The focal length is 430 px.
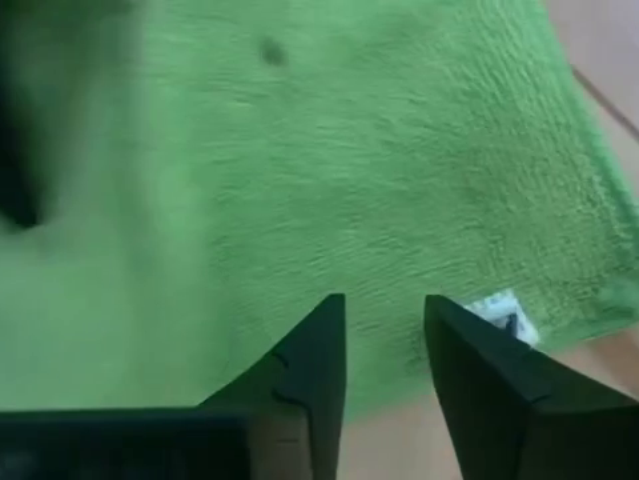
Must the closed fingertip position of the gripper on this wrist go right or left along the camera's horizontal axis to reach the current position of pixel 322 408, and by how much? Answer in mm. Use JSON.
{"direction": "left", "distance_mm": 19}

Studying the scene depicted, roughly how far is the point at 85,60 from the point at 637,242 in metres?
0.17

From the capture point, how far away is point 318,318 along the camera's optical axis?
88 millimetres

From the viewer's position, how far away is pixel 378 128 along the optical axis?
12.3 centimetres

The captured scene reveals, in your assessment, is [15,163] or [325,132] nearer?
[325,132]

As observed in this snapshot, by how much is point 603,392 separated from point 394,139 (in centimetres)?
8.2

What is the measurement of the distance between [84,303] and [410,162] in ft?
0.37

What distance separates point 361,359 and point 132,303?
7.4cm

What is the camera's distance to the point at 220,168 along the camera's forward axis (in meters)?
0.13

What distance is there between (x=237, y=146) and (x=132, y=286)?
5.5cm

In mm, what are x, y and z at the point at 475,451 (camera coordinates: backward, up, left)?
(-75, -38, -28)

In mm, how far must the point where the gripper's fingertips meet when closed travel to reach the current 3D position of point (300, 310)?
31

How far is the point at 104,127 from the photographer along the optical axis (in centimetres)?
14.4

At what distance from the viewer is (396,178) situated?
0.12 m

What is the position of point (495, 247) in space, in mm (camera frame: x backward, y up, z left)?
(-115, -2, -48)

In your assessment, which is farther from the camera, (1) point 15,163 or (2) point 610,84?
(1) point 15,163

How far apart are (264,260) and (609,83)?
0.350 feet

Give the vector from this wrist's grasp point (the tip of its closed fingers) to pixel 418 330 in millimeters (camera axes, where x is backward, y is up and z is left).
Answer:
(-11, -7, -8)

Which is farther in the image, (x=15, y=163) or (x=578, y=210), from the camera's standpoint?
(x=15, y=163)

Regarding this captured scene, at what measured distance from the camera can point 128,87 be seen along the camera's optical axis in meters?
0.14

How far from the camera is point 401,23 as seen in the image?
122 mm

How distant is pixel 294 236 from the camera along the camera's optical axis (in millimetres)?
127

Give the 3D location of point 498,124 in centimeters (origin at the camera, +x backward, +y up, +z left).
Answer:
(-11.5, 3.1, -4.9)

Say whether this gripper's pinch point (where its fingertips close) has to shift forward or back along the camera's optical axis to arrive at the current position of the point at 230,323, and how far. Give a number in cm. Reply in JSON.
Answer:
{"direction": "forward", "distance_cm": 2.4}

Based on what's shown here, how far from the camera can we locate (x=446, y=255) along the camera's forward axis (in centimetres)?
11.7
